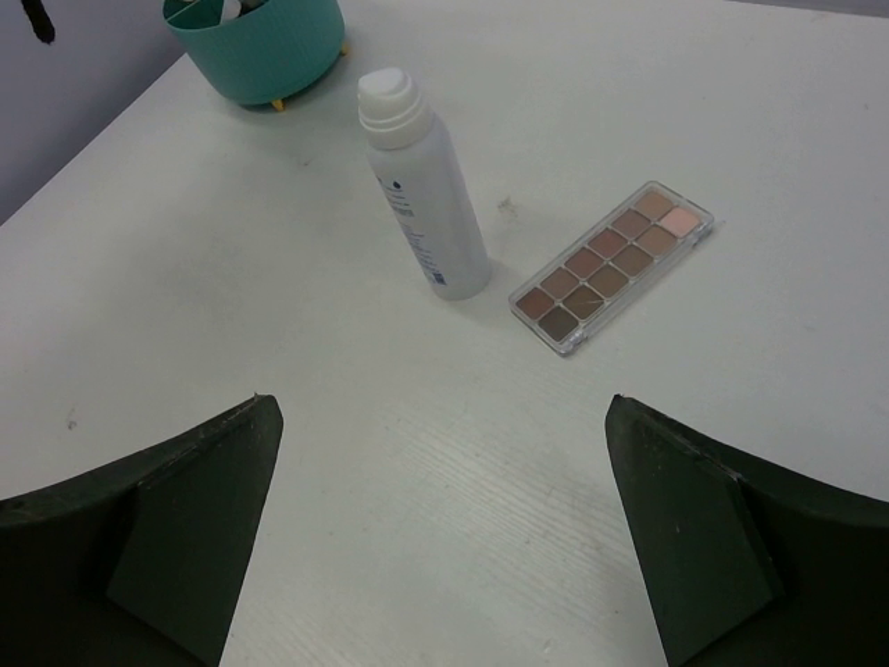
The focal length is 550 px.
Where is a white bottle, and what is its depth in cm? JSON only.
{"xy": [411, 156], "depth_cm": 26.1}
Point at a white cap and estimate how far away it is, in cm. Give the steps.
Location: (396, 114)
Edge pixels: (377, 71), (407, 143)
Size in pixels = sqrt((407 - 377)^2 + (143 - 71)^2) = 78 px
Actual size: about 3.4 cm
Depth = focal length * actual size / size in pixels = 550 * 3.4 / 78 = 24.0 cm
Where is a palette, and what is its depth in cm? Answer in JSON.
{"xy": [603, 271], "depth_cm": 33.9}
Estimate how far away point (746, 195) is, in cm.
34.4
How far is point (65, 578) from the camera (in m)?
0.066
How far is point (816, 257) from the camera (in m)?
0.312
